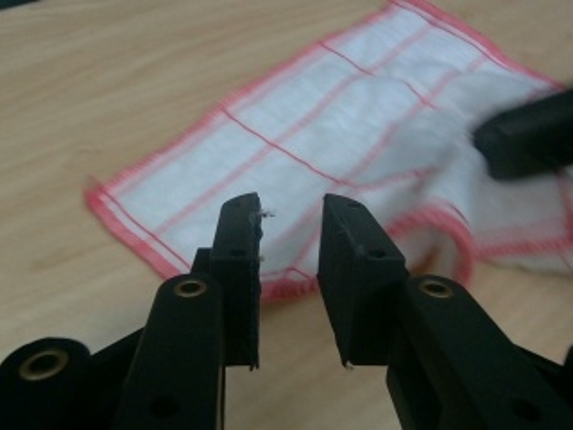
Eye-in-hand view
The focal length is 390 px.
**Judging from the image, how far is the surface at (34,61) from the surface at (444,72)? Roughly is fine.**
0.28 meters

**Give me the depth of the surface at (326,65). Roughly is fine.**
0.27 meters

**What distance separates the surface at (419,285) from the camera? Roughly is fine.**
0.07 meters

